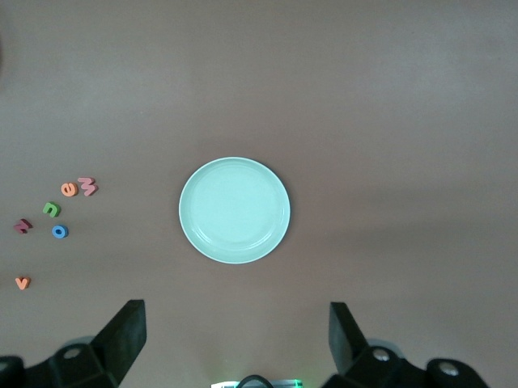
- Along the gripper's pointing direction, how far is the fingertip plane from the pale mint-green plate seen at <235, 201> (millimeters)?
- ~416 mm
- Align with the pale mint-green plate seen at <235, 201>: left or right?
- left
